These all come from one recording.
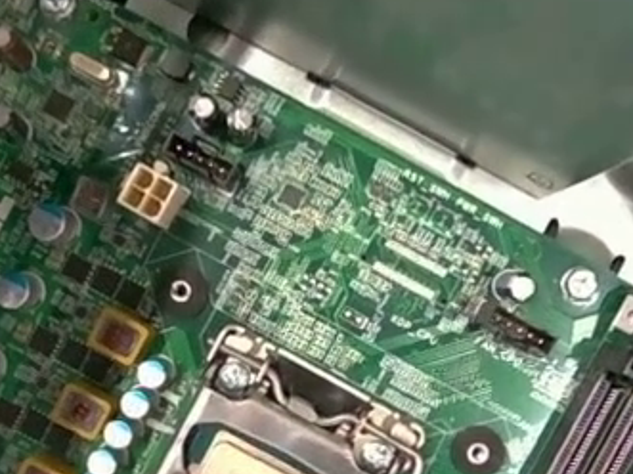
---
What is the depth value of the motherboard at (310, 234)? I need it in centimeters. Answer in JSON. {"value_cm": 17.1}
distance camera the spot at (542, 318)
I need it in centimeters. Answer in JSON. {"value_cm": 17.0}
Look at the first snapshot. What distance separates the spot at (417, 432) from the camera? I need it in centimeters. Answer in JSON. {"value_cm": 16.3}
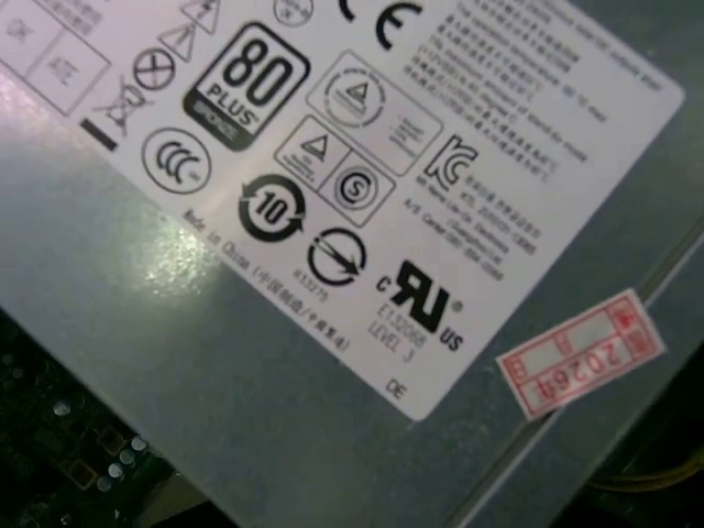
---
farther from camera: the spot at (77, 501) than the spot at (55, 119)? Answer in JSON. {"value": true}
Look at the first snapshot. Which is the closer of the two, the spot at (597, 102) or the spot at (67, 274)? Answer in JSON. {"value": "spot at (597, 102)"}
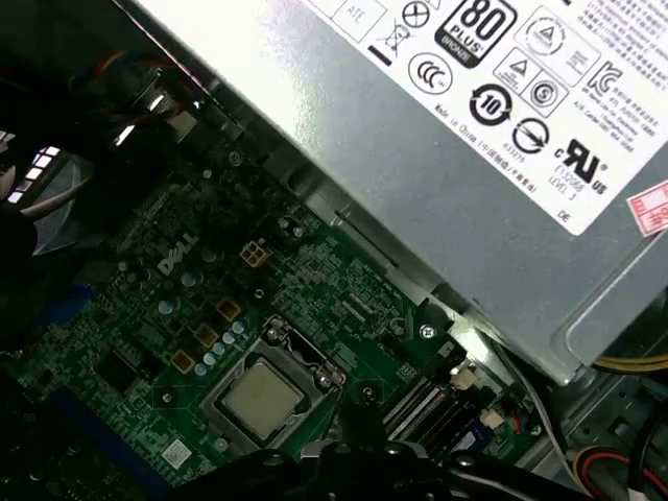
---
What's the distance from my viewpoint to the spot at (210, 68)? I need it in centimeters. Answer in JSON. {"value_cm": 7.1}
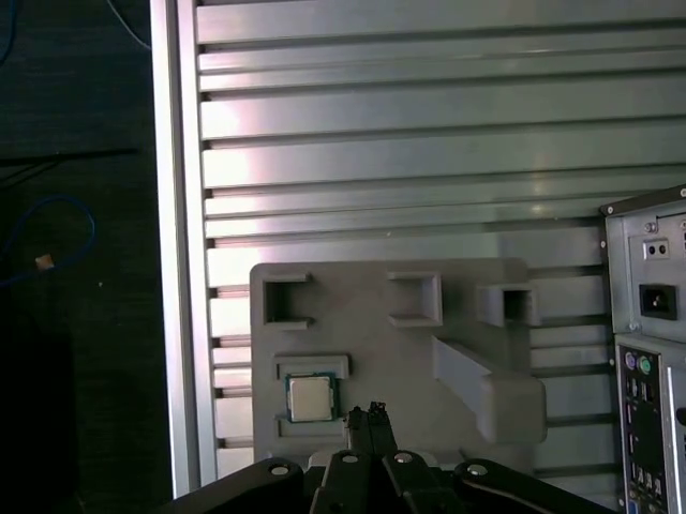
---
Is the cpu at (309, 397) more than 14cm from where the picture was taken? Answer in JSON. {"value": true}
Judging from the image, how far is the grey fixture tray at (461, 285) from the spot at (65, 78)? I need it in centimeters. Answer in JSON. {"value_cm": 136.1}
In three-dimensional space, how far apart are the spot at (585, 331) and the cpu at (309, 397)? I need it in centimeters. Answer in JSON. {"value_cm": 22.8}
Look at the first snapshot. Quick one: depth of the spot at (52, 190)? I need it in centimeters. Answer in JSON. {"value_cm": 17.1}
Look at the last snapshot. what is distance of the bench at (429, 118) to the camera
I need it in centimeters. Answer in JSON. {"value_cm": 34.5}
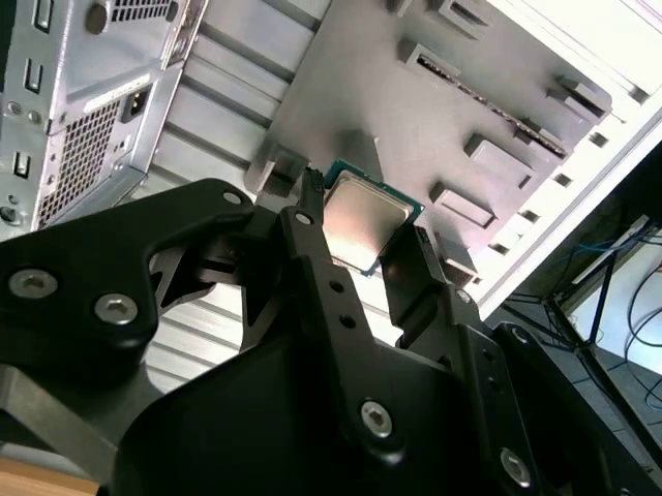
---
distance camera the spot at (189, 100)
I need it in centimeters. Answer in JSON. {"value_cm": 31.2}
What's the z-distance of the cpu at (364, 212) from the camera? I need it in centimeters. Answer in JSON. {"value_cm": 15.4}
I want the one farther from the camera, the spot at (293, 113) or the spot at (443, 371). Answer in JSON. {"value": "spot at (293, 113)"}
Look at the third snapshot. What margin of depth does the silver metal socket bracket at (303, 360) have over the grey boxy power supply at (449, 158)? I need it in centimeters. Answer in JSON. {"value_cm": 14.3}
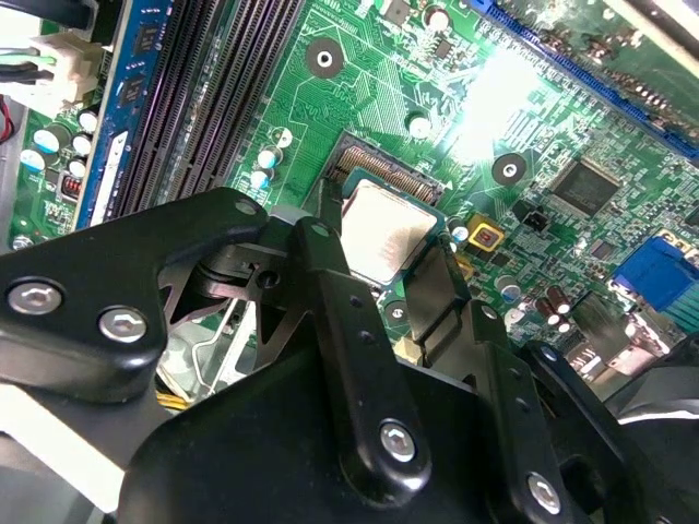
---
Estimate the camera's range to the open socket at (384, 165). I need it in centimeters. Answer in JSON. {"value_cm": 15.2}
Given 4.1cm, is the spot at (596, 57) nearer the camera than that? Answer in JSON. {"value": false}
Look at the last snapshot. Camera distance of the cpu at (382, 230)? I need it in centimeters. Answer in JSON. {"value_cm": 14.9}
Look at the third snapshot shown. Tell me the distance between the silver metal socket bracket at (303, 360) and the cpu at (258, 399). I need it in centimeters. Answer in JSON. {"value_cm": 3.0}
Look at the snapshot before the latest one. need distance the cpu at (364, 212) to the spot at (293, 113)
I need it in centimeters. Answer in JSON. {"value_cm": 18.5}
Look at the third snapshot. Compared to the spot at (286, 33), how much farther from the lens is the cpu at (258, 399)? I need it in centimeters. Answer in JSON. {"value_cm": 14.1}
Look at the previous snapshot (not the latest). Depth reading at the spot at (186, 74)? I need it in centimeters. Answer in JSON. {"value_cm": 30.2}
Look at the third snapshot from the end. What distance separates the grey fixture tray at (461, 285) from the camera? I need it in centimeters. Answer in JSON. {"value_cm": 33.5}
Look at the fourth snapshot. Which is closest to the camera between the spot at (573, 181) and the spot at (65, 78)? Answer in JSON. {"value": "spot at (573, 181)"}
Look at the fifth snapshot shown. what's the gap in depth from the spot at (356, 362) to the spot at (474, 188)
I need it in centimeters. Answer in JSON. {"value_cm": 26.9}
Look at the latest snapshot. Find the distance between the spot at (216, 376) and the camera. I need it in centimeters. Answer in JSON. {"value_cm": 17.2}
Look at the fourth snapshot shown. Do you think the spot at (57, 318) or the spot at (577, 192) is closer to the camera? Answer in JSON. {"value": "spot at (577, 192)"}
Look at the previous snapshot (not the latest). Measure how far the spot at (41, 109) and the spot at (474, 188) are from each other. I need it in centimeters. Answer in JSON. {"value_cm": 29.7}
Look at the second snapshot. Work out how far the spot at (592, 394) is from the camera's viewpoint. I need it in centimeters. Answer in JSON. {"value_cm": 4.2}
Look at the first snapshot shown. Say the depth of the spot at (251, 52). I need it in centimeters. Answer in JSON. {"value_cm": 18.4}
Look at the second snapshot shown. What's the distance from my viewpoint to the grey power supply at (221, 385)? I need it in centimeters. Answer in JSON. {"value_cm": 4.4}
